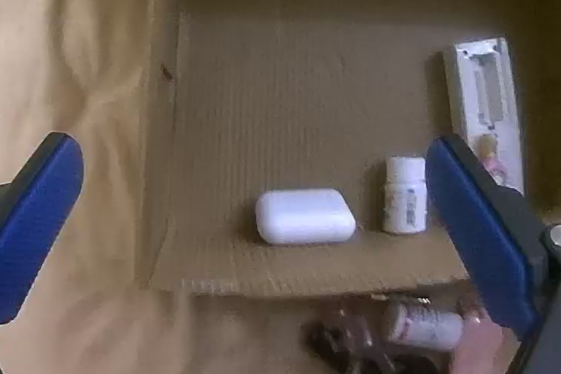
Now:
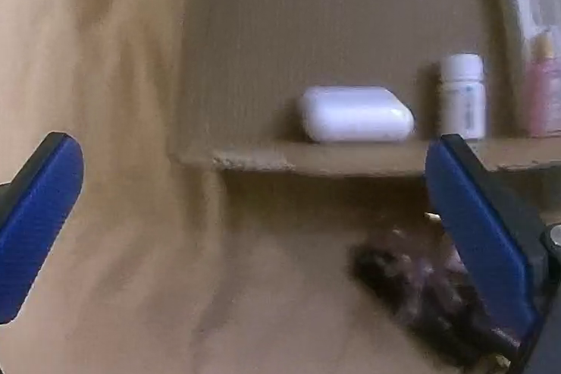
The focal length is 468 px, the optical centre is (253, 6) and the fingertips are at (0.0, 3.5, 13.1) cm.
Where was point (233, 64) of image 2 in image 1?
[196, 169]
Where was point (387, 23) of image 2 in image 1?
[338, 128]
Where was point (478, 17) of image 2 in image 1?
[427, 116]
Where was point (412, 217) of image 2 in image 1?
[357, 299]
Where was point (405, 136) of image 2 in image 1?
[348, 238]
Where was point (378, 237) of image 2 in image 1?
[326, 316]
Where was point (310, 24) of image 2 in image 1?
[266, 132]
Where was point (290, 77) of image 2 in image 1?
[247, 181]
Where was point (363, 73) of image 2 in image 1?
[315, 175]
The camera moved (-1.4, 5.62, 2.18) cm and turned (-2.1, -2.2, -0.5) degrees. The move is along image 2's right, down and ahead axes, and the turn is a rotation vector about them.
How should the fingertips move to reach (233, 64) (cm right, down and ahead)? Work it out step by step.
Match in image 1: (196, 169)
Lens distortion: too large to triangulate
Depth: about 25.3 cm
Right of the camera = (x - centre x) * depth / focal length = (233 - 253) * 25.3 / 468 = -1.1 cm
Down from the camera = (y - centre y) * depth / focal length = (64 - 6) * 25.3 / 468 = 3.1 cm
From the fingertips = (right, down, depth) - fingertips = (-1.1, 3.1, 25.3) - (0.0, 3.5, 13.1) = (-1.1, -0.4, 12.2) cm
Between the fingers? no
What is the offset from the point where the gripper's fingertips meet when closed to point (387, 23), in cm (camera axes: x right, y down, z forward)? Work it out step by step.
Match in image 1: (338, 128)
Lens distortion: small
Without the rotation = (338, 128) rotated by (2.1, 2.2, 0.5) degrees = (355, 112)
Shift in y = 112 - 23 = 89 px
Pixels from centre = 112 - 6 = 106 px
Depth = (focal length * move down - pixels from centre * move ahead) / shift = (468 * 5.62 - 106 * 2.18) / 89 = (2630.16 - 231.08) / 89 = 2399.08 / 89 = 27.0 cm
Right of the camera: about 8.0 cm
Down from the camera: about 1.0 cm
From the fingertips = (right, down, depth) - fingertips = (8.0, 1.0, 27.0) - (0.0, 3.5, 13.1) = (8.0, -2.5, 13.9) cm
Between the fingers? no
